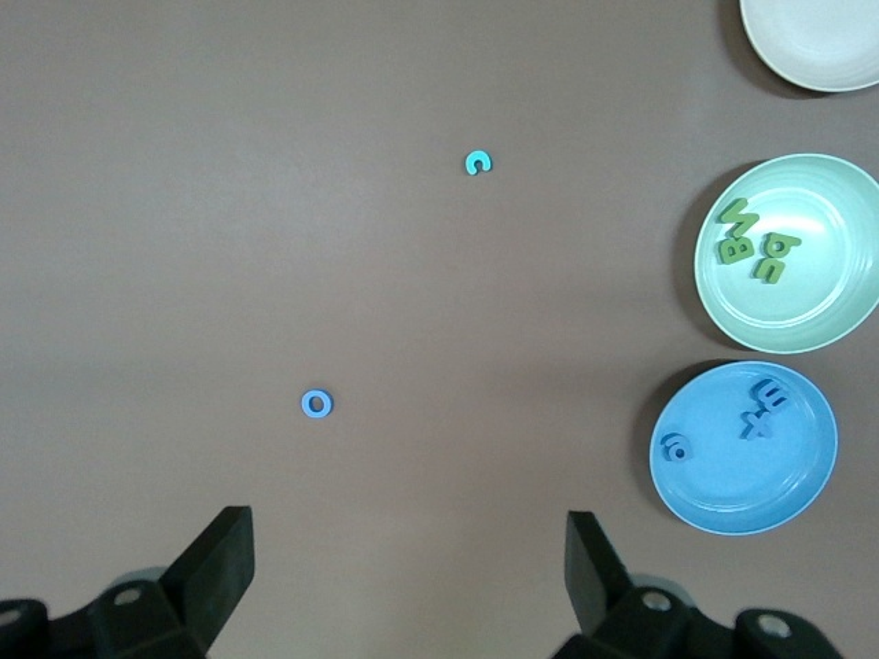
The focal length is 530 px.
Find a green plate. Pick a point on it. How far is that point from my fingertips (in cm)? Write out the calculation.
Where the fingertips would meet: at (410, 536), depth ≈ 16.4 cm
Green plate: at (789, 239), depth ≈ 53.9 cm
Ahead = object depth - fingertip depth = 53.9 - 16.4 = 37.5 cm
Right of the fingertips ≈ 36.3 cm
Down from the fingertips ≈ -16.0 cm
Total distance = sqrt(ahead^2 + right^2 + down^2) = sqrt(37.5^2 + 36.3^2 + (-16.0)^2) = 54.6 cm
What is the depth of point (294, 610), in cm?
64.1
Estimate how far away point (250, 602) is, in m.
0.640
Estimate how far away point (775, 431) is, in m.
0.577
